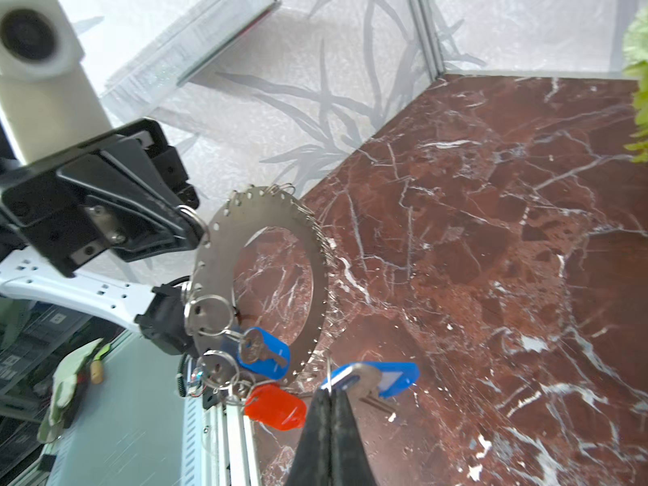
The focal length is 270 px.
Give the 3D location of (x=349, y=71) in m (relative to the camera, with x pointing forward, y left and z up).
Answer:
(0.682, -0.064, 0.400)

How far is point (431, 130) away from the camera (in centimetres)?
57.4

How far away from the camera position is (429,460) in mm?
256

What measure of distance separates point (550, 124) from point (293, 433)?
55.4 centimetres

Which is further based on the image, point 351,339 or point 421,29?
point 421,29

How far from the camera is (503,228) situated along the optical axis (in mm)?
356

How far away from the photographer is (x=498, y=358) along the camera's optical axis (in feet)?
0.901

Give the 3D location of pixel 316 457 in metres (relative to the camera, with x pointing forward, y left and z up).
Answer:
(0.064, 0.002, -0.047)

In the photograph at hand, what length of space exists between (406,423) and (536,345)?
0.149 metres

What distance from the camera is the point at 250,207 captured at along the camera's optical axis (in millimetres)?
166

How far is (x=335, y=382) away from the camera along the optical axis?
11.2cm

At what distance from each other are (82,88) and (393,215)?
417mm

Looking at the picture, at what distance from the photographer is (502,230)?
35.4 cm

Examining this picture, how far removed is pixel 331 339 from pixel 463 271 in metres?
0.201

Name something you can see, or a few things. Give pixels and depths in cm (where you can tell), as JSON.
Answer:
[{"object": "keyring", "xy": [217, 248]}, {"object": "orange-red key", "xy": [276, 406]}, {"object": "blue-headed key", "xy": [263, 351], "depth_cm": 17.7}]

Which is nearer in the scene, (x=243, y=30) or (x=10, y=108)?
(x=10, y=108)

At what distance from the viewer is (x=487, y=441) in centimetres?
24.3

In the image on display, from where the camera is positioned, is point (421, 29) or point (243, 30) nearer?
point (243, 30)
